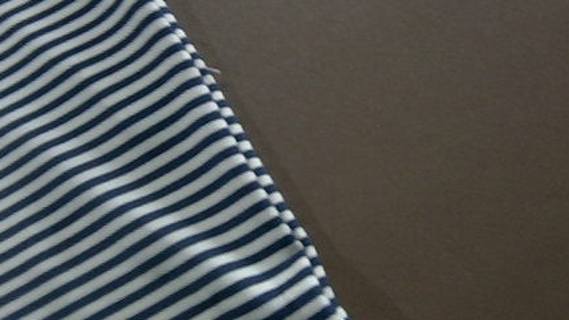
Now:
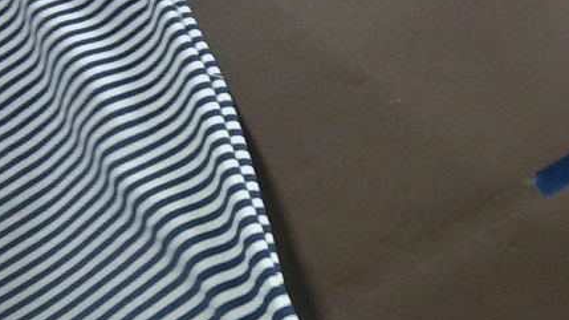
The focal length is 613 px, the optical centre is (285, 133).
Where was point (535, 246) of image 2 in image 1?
out of view
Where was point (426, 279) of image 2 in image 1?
out of view
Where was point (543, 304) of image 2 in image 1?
out of view
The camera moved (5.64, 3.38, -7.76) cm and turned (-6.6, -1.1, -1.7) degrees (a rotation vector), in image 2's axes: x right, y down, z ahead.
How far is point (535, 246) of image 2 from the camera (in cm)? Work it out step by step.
In image 1: out of view, so can't triangulate
Estimated depth ≈ 23.2 cm
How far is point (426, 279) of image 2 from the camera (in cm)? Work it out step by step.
In image 1: out of view, so can't triangulate
Estimated depth ≈ 23.9 cm
